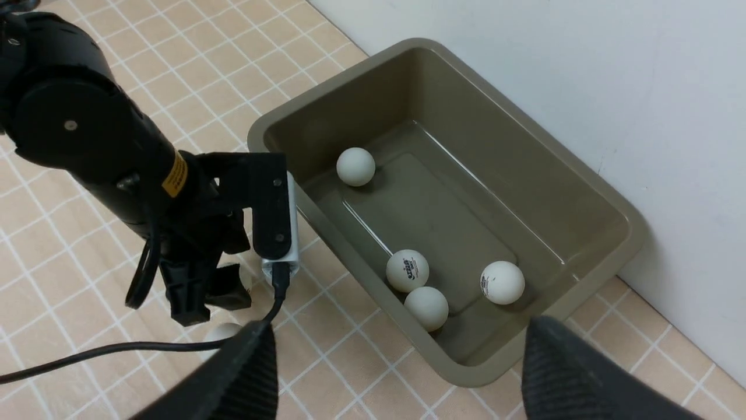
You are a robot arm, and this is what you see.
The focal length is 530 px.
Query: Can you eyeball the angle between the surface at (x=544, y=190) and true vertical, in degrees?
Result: roughly 10 deg
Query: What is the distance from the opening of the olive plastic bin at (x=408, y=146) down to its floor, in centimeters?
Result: roughly 9.0 cm
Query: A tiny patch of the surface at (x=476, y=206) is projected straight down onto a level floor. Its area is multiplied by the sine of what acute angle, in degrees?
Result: roughly 89 deg
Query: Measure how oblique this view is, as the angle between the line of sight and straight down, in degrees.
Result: roughly 31 deg
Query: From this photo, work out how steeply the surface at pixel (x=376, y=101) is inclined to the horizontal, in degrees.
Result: roughly 79 deg
